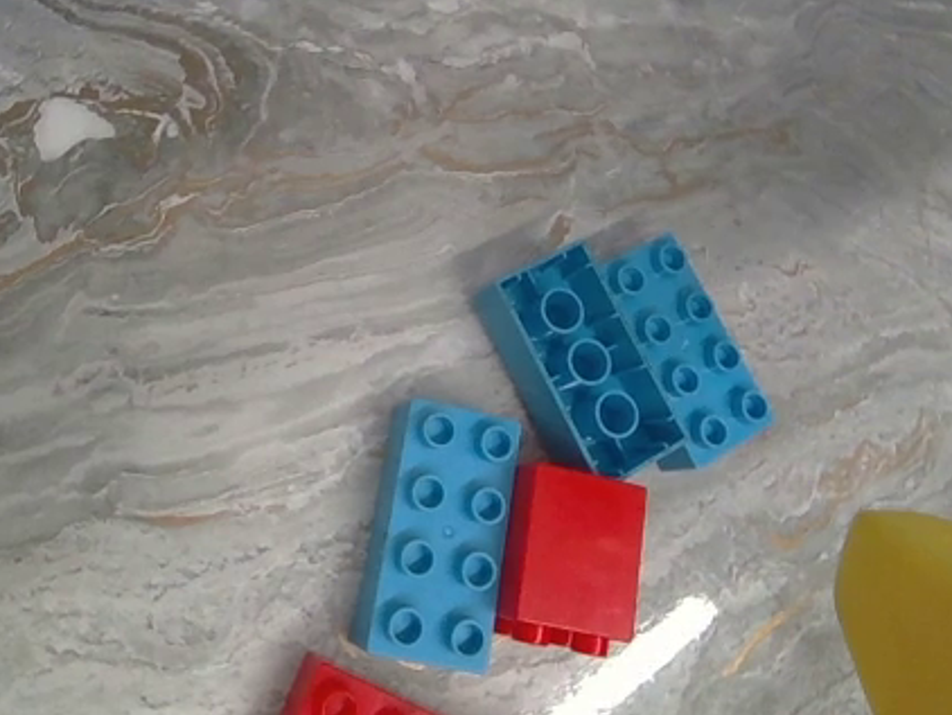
The way the blue lego at (436, 537) must go, vertically in the frame, to land at the blue brick at (571, 357) is up.
In this shot, the vertical image direction of the blue brick at (571, 357) with respect to the red lego at (578, 522) is up.
